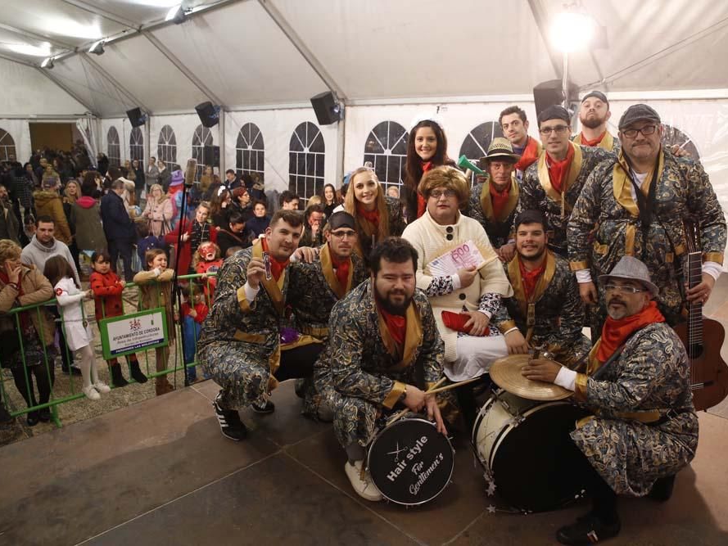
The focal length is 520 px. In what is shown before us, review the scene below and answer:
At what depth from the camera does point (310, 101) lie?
1153 centimetres

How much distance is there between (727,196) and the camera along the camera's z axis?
7435 mm

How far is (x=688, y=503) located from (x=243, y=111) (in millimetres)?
13680

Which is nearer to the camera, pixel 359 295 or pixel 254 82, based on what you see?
pixel 359 295

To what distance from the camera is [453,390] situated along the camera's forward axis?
3447mm

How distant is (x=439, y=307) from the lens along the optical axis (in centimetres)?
356

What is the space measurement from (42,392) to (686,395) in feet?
15.8

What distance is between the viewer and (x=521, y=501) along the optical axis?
2791 millimetres

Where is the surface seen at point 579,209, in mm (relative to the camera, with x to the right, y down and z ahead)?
(1452, -425, 3472)

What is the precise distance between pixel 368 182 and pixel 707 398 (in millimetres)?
2711

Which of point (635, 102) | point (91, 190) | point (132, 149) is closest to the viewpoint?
point (635, 102)

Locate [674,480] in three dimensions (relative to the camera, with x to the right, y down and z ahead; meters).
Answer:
(1.86, 1.25, 3.09)

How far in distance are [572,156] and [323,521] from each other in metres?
2.95

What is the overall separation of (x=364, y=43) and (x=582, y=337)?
7.37 metres

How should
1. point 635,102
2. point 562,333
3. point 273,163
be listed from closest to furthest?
point 562,333, point 635,102, point 273,163

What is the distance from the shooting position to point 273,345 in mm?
3661

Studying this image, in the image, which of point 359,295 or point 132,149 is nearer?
point 359,295

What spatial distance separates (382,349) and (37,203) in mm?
7228

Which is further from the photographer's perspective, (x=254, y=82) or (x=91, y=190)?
(x=254, y=82)

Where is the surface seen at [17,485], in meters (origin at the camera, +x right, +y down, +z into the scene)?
(-2.05, 1.26, 3.08)

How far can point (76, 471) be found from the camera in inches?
127

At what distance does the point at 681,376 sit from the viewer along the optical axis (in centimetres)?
255

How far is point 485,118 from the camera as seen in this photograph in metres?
9.04
